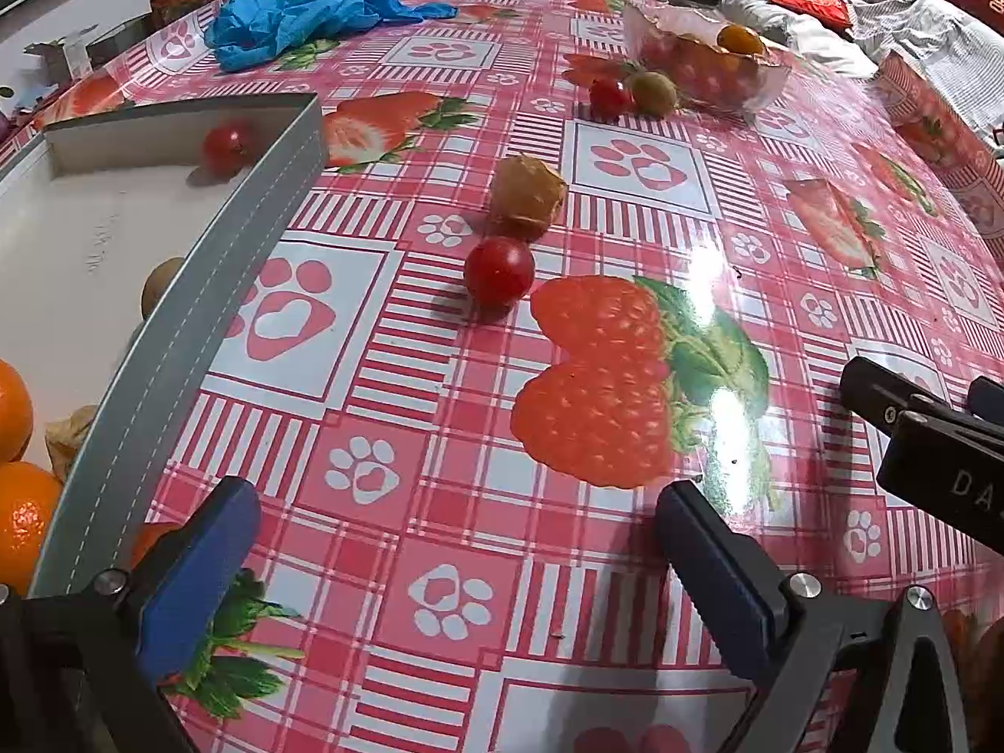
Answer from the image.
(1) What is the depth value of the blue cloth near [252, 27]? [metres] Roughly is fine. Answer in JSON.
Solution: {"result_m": 0.31}
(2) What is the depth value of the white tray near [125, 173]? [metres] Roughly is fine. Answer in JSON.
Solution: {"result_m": 0.20}
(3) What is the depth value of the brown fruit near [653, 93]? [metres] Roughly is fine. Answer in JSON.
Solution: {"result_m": 0.23}
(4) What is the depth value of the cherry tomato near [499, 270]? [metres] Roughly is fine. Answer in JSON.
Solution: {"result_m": 0.14}
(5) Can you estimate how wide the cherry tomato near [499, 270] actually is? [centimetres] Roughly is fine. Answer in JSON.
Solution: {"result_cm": 2}
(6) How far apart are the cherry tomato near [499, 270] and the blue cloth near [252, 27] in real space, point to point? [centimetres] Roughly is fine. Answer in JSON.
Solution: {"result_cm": 35}
